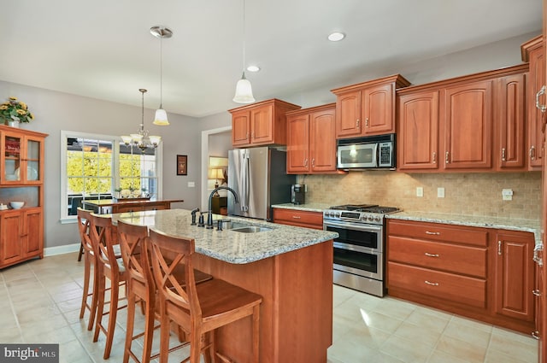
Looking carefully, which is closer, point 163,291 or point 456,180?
point 163,291

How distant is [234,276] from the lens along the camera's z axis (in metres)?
1.85

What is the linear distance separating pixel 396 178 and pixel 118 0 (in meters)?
3.41

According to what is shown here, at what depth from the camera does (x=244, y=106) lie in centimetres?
471

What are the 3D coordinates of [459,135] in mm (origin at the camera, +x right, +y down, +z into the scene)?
(1862, -462, 2912)

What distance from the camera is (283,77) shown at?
4.07 meters

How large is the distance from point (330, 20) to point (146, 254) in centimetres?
242

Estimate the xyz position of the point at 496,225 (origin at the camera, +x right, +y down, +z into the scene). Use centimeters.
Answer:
(192, 38, 251)

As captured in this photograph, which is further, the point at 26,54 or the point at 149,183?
the point at 149,183

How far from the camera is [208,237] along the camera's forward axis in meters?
1.84

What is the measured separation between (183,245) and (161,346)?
65cm

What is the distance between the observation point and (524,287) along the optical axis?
238cm

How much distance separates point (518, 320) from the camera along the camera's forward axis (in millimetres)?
2441

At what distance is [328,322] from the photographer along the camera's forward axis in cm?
197

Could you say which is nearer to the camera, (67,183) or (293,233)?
(293,233)

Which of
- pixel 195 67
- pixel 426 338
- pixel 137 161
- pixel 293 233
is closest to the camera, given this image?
pixel 293 233

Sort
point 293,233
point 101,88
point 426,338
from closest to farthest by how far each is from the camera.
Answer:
point 293,233 < point 426,338 < point 101,88

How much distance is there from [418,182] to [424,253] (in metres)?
0.95

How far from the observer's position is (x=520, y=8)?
7.86 feet

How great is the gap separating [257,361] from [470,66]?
348 centimetres

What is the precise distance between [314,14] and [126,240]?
2.33 metres

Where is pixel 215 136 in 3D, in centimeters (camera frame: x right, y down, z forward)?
(-167, -131, 843)

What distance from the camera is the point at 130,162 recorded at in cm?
573
